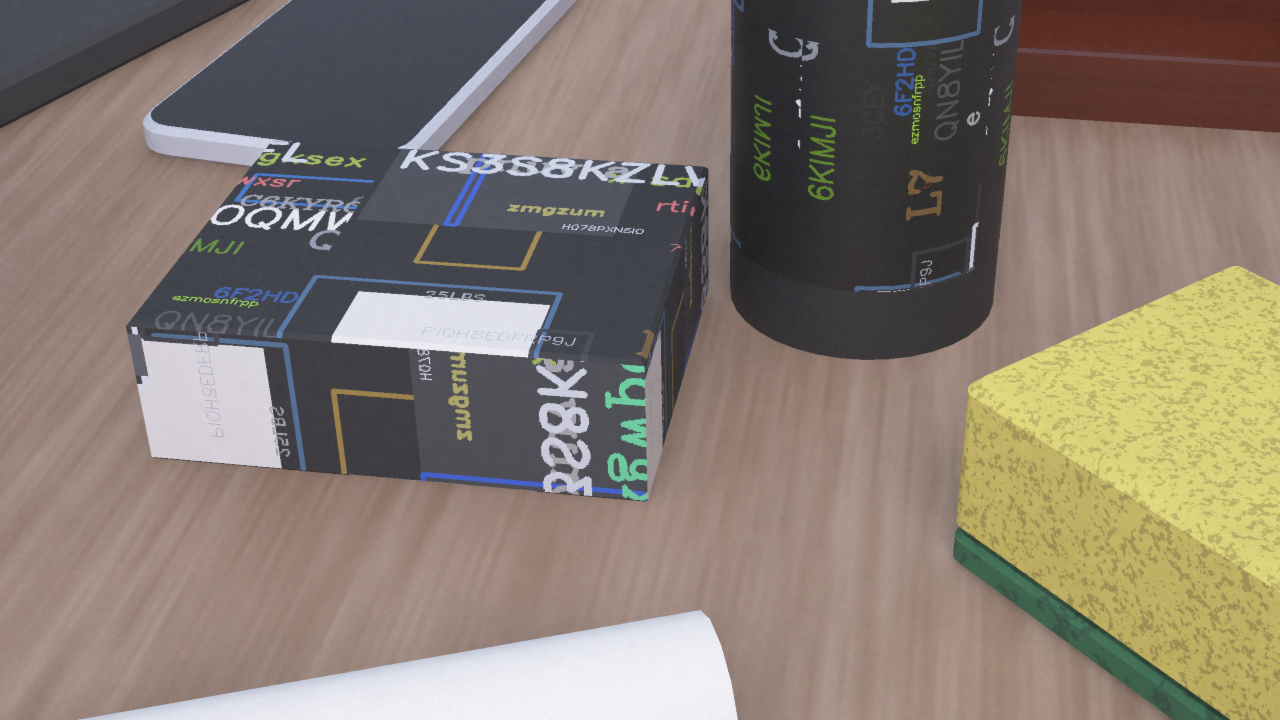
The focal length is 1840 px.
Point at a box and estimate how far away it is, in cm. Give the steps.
Location: (432, 319)
Opposite edges: (146, 300), (694, 335)
Size in the image = sqrt((694 - 146)**2 + (335 - 300)**2) = 549 px
Actual size ~ 10.0 cm
Depth = focal length * actual size / size in the image = 1840 * 10.0 / 549 = 33.5 cm
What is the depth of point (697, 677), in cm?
24.2
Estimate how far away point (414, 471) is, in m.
0.319
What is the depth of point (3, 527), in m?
0.312
